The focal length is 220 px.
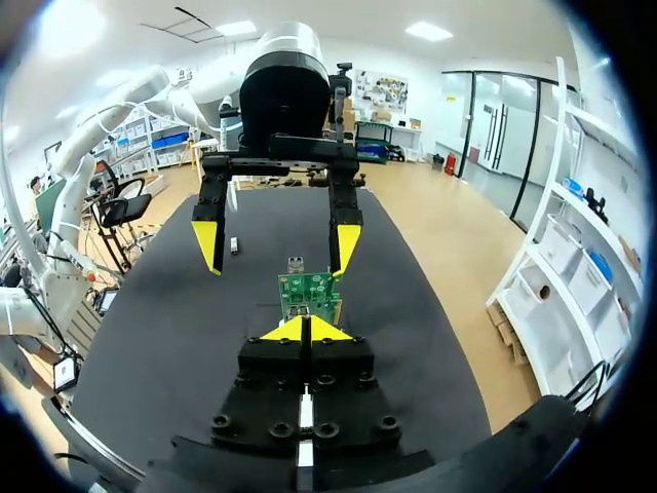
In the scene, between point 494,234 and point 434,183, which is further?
point 434,183

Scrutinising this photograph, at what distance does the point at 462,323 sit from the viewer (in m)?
1.071

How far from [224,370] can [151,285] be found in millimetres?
269

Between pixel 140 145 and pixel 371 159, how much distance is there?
15.894 feet

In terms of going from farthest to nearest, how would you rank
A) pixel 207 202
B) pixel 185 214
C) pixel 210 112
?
pixel 185 214 → pixel 210 112 → pixel 207 202

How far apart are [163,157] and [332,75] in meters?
3.800

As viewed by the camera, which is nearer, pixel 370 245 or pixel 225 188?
pixel 225 188

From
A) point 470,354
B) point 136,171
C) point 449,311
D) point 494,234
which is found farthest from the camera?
point 136,171

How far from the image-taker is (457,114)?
309.8 centimetres

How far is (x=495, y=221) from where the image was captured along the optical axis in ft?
6.985

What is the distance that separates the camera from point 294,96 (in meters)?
0.128

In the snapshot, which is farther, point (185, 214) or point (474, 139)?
point (474, 139)

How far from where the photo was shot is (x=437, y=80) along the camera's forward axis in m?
3.071

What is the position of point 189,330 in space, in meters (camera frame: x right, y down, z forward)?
(-0.211, 0.150, 0.295)

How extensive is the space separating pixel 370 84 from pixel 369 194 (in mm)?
3881

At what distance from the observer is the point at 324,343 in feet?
0.267

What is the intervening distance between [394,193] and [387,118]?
7.053 feet

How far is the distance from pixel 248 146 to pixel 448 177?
4.155 m

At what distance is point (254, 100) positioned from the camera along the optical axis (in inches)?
5.04

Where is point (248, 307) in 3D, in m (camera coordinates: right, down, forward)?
(-0.114, 0.114, 0.345)

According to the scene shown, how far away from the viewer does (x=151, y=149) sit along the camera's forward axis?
3.283m

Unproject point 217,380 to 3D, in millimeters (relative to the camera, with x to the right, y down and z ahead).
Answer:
(-137, 195, 233)

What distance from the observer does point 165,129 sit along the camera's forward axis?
3287mm
